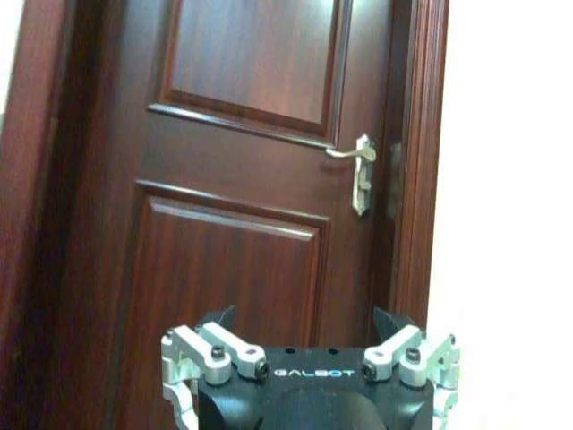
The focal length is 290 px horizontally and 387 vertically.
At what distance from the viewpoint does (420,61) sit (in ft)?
2.051

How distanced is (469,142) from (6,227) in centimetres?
91.4

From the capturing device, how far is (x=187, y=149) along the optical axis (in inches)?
26.25

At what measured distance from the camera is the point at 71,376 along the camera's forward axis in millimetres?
610

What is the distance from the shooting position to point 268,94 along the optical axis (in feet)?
2.283

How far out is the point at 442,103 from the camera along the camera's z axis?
2.088 feet

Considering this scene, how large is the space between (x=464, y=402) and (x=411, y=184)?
358 millimetres

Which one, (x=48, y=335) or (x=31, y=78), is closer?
(x=31, y=78)

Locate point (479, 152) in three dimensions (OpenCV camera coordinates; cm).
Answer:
(41.6, -11.0, 64.0)

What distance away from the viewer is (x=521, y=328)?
626 mm

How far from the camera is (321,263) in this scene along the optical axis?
69.0 cm

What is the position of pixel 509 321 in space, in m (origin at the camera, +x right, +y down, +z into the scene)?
(0.472, 0.165, 0.624)

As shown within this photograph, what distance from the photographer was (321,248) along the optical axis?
69.2cm

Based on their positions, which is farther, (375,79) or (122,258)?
(375,79)

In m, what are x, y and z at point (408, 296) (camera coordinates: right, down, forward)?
(0.237, 0.118, 0.586)

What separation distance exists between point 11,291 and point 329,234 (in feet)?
2.020

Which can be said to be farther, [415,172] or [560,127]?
[560,127]

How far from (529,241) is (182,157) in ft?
2.595

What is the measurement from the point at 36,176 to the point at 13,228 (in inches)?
3.01

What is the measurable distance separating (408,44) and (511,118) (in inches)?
10.40

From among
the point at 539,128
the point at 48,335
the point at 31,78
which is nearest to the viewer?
the point at 31,78

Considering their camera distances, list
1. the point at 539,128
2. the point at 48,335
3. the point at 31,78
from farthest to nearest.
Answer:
the point at 539,128
the point at 48,335
the point at 31,78

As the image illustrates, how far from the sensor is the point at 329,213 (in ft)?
2.288
